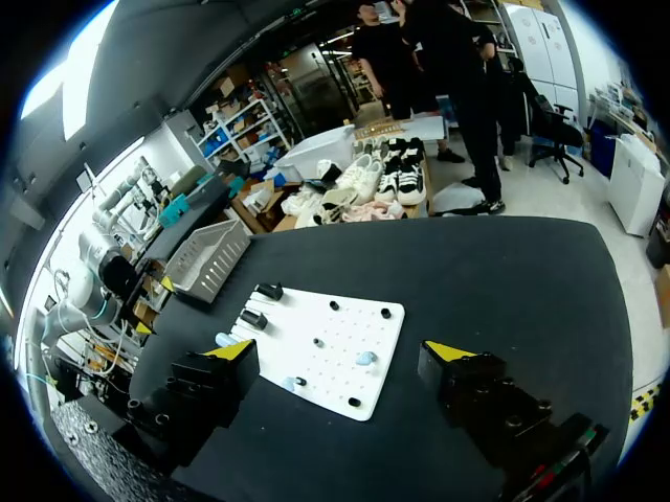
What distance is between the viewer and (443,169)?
1.752 meters

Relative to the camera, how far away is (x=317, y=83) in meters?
3.042

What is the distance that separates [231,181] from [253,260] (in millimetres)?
3189

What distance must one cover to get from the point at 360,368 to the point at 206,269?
16.97 inches

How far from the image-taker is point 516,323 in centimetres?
20.0

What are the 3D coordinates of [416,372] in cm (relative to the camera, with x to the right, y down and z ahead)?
(8.8, 12.8, 22.2)

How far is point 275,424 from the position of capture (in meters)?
0.235

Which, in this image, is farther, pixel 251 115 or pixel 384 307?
pixel 251 115

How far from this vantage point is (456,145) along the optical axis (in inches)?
77.97

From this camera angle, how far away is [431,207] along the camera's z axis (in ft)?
4.649

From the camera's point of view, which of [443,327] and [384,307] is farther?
[384,307]

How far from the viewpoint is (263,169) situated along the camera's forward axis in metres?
3.186

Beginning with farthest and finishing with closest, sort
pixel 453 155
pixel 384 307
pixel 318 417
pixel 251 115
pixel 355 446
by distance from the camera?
pixel 251 115, pixel 453 155, pixel 384 307, pixel 318 417, pixel 355 446

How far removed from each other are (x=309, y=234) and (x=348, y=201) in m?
0.429

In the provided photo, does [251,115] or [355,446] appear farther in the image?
[251,115]

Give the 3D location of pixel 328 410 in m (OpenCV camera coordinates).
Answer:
(-0.014, 0.184, 0.229)

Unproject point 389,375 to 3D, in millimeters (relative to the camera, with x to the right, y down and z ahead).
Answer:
(60, 135, 233)

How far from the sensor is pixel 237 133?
3244 millimetres

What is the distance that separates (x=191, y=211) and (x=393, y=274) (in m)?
1.867

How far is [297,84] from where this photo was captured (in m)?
2.807

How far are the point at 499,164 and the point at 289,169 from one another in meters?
2.010

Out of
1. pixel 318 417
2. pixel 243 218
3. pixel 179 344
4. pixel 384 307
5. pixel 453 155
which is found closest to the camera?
pixel 318 417

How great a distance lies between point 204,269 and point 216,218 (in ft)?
3.655
